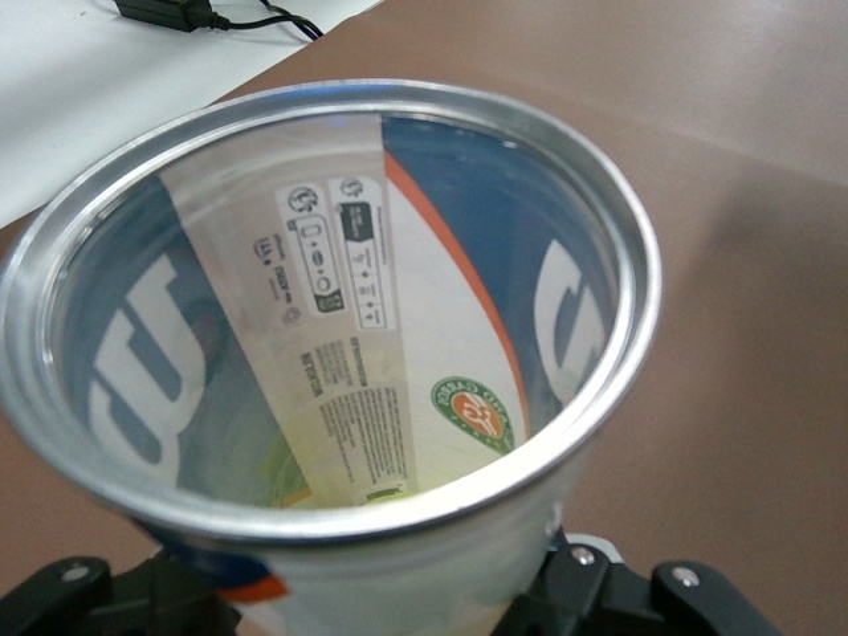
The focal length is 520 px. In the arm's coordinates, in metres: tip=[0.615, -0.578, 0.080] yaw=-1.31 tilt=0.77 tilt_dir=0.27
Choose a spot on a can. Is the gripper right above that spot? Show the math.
Can: pixel (333, 333)
Where the gripper would land: (408, 575)
Error right in the image ~ -0.018 m
Error up in the image ~ 0.046 m
Image right, in the arm's axes = (cos(yaw), sin(yaw)) = (cos(-1.31), sin(-1.31)) = (0.258, -0.966)
Image up, in the arm's axes = (-sin(yaw), cos(yaw)) = (0.966, 0.258)
Move = error right * image right + error up * image up = -0.018 * (0.258, -0.966) + 0.046 * (0.966, 0.258) = (0.040, 0.029) m
New position = tip + move = (0.615, -0.578) + (0.040, 0.029) = (0.655, -0.549) m
Length of the move = sqrt(0.040**2 + 0.029**2) = 0.049 m
Lined up (within 0.02 m)? 0.049 >= 0.02, so no
